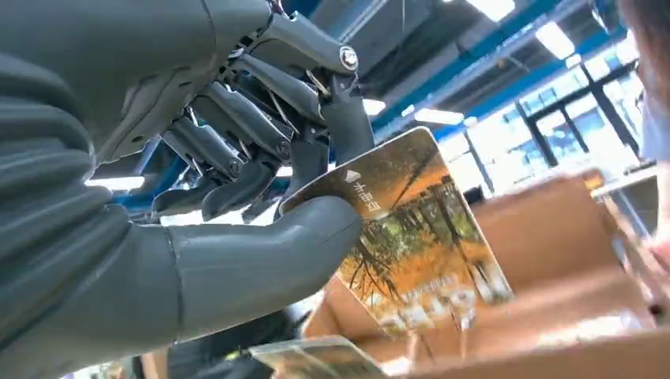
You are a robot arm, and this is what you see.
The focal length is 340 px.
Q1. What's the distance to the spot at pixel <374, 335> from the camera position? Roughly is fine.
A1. around 10 inches

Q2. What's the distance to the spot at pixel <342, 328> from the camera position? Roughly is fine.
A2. around 11 inches

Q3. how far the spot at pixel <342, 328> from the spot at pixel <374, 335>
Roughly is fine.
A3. around 1 inch

